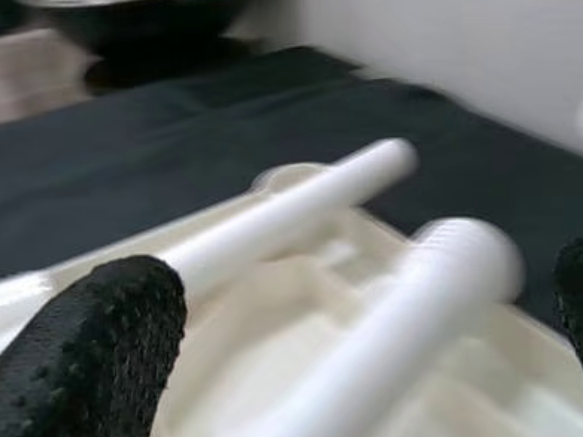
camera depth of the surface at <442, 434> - 25.0 centimeters.
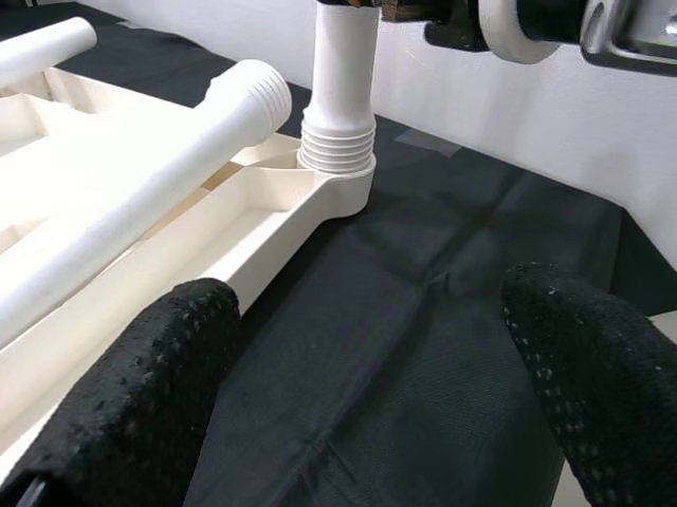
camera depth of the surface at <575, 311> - 7.5 centimeters.
